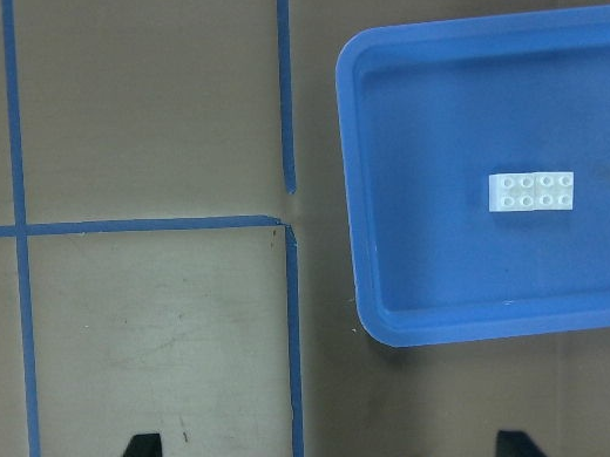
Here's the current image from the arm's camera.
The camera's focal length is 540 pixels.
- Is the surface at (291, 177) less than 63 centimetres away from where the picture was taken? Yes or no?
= Yes
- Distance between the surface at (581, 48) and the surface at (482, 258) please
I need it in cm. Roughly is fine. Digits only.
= 20
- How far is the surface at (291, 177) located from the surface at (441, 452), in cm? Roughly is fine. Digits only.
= 29
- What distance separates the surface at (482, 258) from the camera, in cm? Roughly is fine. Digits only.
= 49
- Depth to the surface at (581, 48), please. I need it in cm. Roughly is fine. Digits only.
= 49
